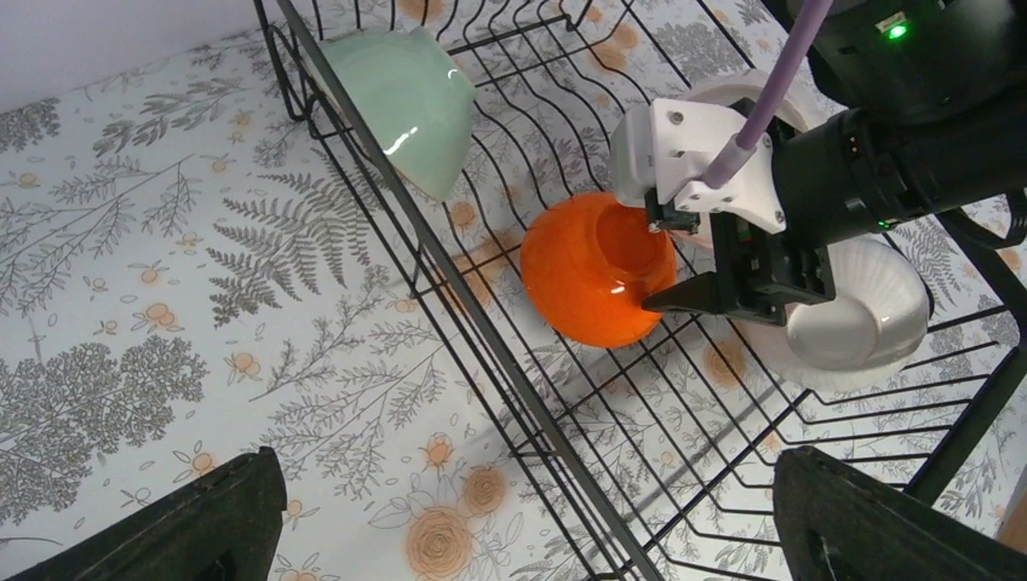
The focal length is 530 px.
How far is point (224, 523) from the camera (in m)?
0.078
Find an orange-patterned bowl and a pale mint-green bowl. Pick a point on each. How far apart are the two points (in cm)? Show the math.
Orange-patterned bowl: at (597, 263), depth: about 30.8 cm
Pale mint-green bowl: at (412, 91), depth: about 29.4 cm
Difference across the image: about 14.3 cm
Depth difference = 30.8 - 29.4 = 1.4 cm
Straight-line distance = sqrt(difference across the image^2 + depth difference^2) = sqrt(14.3^2 + 1.4^2) = 14.4 cm
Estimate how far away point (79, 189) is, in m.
0.331
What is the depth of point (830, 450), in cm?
42.9
